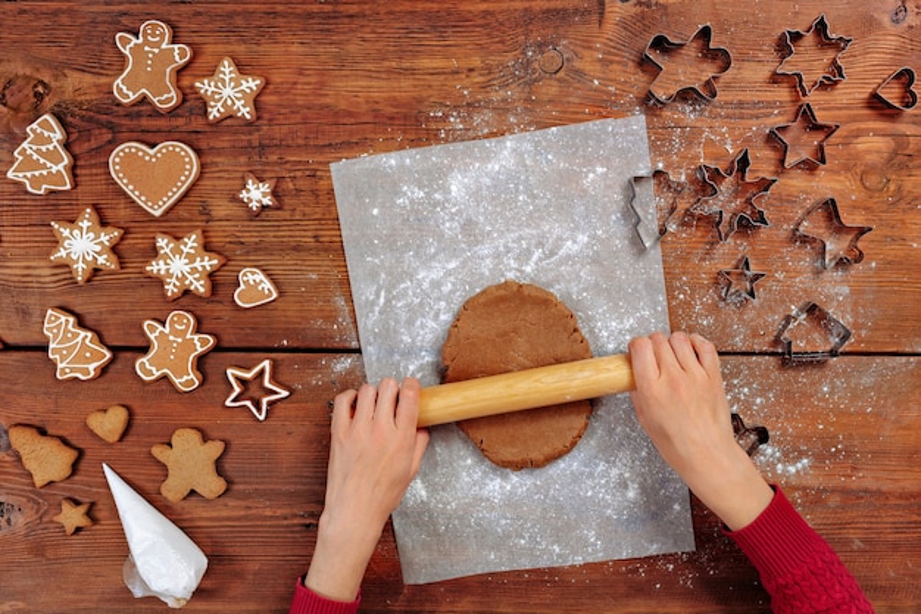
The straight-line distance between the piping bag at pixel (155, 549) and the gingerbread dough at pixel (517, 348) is 37.9 cm.
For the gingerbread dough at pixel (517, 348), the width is 13.3 cm.
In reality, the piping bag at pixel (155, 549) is 6.5 cm wide.
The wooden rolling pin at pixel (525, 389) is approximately 3.2 cm in width.
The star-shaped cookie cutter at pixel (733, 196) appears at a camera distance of 98.2 cm.
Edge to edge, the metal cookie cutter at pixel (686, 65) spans 8.0 cm.
